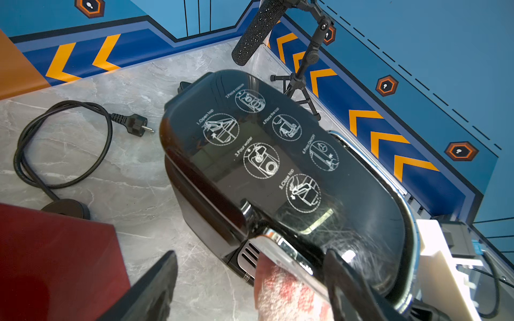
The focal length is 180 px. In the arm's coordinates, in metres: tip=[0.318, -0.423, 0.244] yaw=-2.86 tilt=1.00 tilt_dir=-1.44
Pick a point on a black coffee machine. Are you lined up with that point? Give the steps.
Black coffee machine: at (277, 187)
Going straight down, the gripper lands at: (219, 263)
Error right in the image ~ 0.016 m
Error up in the image ~ 0.037 m
Image right, in the arm's axes = (cos(yaw), sin(yaw)) = (cos(-2.86), sin(-2.86)) = (-0.961, -0.278)
Image up, in the arm's axes = (-sin(yaw), cos(yaw)) = (0.278, -0.961)
Move = error right * image right + error up * image up = 0.016 * (-0.961, -0.278) + 0.037 * (0.278, -0.961) = (-0.005, -0.040) m
New position = tip + move = (0.318, -0.423) + (-0.005, -0.040) = (0.313, -0.463) m
Length of the move = sqrt((-0.005)**2 + (-0.040)**2) = 0.040 m
Lined up (within 0.02 m)? 0.040 >= 0.02, so no
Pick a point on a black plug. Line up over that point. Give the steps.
Black plug: at (134, 123)
Going straight down, the gripper lands at: (219, 263)
Error right in the image ~ -0.175 m
Error up in the image ~ 0.213 m
Image right, in the arm's axes = (cos(yaw), sin(yaw)) = (cos(-2.86), sin(-2.86)) = (-0.961, -0.278)
Image up, in the arm's axes = (-sin(yaw), cos(yaw)) = (0.278, -0.961)
Move = error right * image right + error up * image up = -0.175 * (-0.961, -0.278) + 0.213 * (0.278, -0.961) = (0.227, -0.156) m
New position = tip + move = (0.318, -0.423) + (0.227, -0.156) = (0.545, -0.579) m
Length of the move = sqrt(0.227**2 + (-0.156)**2) = 0.275 m
Lined up already (within 0.02 m)? 0.275 >= 0.02, so no
